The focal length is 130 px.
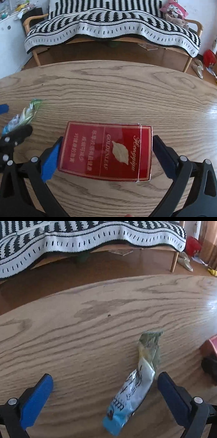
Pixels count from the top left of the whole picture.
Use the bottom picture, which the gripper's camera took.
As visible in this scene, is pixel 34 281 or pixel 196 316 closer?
pixel 196 316

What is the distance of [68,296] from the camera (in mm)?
172

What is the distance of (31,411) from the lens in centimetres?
6.0

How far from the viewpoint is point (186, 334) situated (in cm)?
14.1

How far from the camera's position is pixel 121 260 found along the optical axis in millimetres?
1202

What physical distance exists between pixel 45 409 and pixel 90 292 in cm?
15.5

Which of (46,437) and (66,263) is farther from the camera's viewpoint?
(66,263)

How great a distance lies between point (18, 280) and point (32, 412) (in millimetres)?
1432

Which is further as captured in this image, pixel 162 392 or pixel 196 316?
pixel 196 316

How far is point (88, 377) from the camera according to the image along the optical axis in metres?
0.113

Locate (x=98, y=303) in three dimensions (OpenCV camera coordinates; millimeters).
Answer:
(-13, -33, 164)

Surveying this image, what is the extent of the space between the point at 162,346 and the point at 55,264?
1354 millimetres

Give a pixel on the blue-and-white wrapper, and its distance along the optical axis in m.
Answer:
(132, 396), 0.087 m

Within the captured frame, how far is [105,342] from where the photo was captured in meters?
0.133

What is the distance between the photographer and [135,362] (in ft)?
0.397

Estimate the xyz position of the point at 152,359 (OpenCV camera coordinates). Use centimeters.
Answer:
(3.8, 2.5, 10.3)

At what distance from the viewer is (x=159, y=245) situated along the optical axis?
2.397 feet

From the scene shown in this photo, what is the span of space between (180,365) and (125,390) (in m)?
0.072
